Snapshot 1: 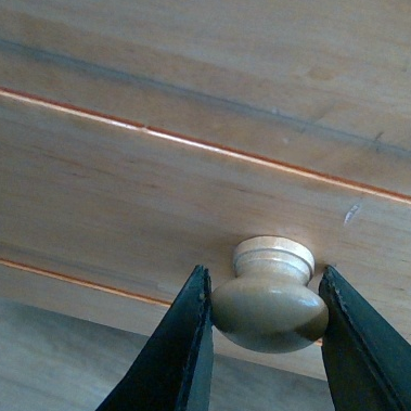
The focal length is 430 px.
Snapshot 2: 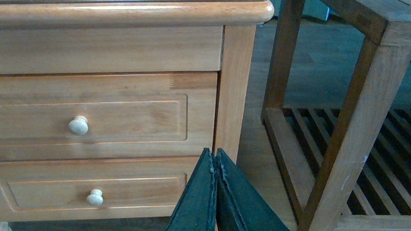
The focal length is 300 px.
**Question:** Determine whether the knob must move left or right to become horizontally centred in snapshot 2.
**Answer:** Right

